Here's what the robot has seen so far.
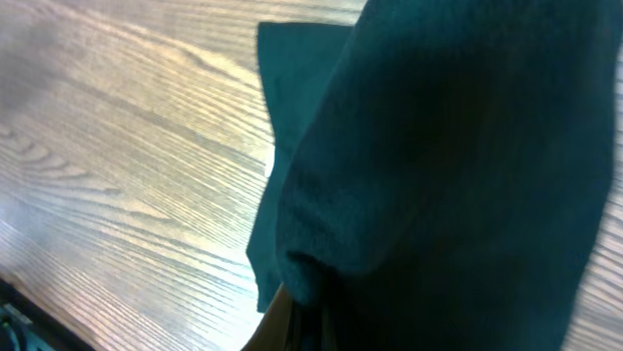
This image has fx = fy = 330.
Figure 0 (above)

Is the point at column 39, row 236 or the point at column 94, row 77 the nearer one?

the point at column 94, row 77

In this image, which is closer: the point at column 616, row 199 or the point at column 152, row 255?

the point at column 616, row 199

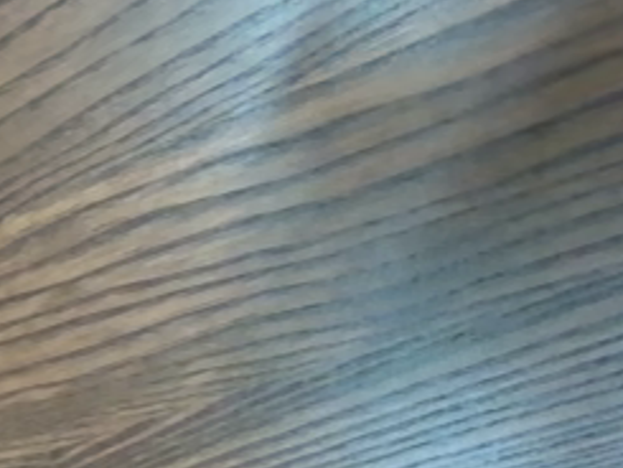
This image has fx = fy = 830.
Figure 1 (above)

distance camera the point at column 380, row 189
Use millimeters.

210 millimeters

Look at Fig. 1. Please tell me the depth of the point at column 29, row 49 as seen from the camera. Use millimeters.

213 millimeters

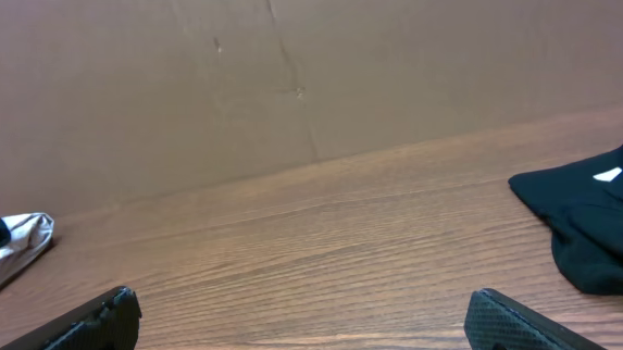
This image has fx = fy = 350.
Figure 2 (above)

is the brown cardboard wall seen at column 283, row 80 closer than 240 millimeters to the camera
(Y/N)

N

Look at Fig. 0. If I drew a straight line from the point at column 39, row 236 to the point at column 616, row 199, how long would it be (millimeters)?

562 millimeters

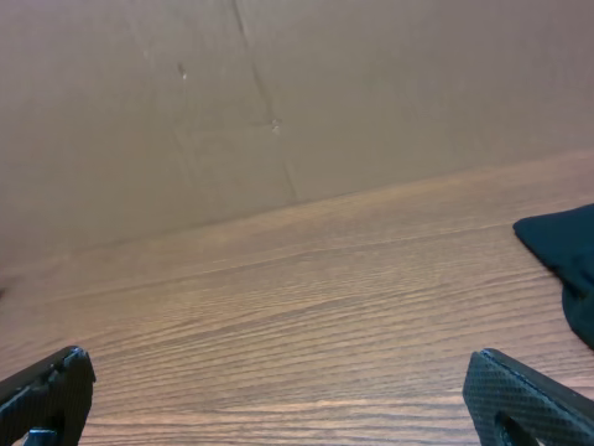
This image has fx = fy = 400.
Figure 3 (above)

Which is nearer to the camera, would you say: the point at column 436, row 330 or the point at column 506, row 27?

the point at column 436, row 330

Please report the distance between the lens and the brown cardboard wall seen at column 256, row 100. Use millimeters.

573 millimeters

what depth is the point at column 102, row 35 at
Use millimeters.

538 millimeters

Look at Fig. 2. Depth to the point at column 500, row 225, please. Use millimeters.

375 millimeters

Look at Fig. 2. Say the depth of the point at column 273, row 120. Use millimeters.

620 millimeters

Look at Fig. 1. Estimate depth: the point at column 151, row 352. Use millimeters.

239 millimeters

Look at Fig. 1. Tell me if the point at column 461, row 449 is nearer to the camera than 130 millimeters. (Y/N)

N

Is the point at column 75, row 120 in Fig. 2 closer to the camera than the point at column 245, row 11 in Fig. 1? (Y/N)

N

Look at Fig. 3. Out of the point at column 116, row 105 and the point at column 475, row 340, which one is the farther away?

the point at column 116, row 105

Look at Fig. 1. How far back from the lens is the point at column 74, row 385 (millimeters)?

249 millimeters

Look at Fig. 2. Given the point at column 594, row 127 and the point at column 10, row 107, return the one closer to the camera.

the point at column 594, row 127

